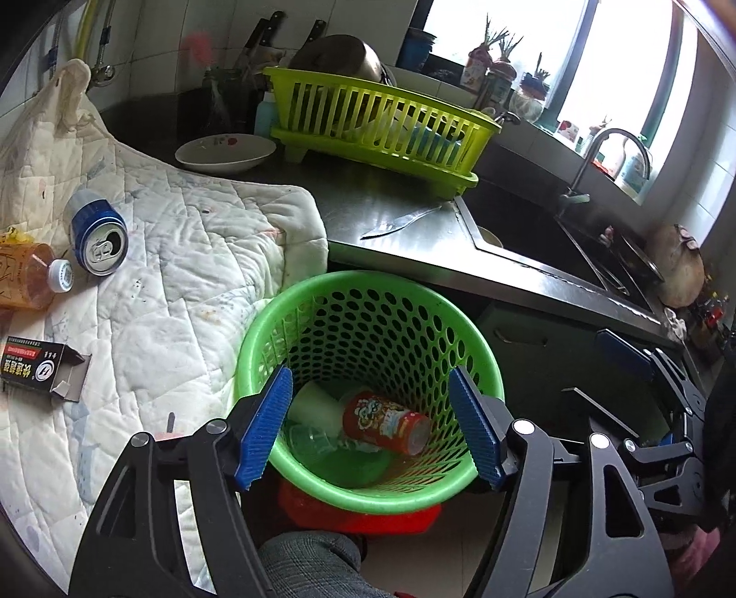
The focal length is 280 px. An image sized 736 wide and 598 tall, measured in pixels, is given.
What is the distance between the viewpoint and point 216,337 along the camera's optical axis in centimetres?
19.8

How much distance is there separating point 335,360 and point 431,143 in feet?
1.316

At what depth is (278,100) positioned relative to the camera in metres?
0.383

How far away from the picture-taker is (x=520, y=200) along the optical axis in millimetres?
734

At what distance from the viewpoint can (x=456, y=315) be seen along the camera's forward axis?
0.342 metres

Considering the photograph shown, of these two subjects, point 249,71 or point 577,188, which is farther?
point 577,188

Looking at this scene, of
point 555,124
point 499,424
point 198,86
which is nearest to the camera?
point 499,424

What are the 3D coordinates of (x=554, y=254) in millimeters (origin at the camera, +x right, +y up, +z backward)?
(512, 119, -667)

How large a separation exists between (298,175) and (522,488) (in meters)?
0.484

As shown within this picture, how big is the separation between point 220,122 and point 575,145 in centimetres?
103.2

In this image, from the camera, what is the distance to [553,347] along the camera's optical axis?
18.20 inches

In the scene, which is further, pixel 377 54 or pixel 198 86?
pixel 377 54

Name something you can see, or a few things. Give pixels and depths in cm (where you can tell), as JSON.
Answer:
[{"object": "green basket", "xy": [368, 495]}, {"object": "quilt", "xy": [193, 285], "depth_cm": 21.8}]

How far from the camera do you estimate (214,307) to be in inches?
8.38

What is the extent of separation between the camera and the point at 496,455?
67 millimetres

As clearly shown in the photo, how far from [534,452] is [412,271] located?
309mm

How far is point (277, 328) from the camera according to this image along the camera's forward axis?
29.0cm

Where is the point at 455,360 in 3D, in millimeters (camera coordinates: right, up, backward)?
(111, -83, -355)
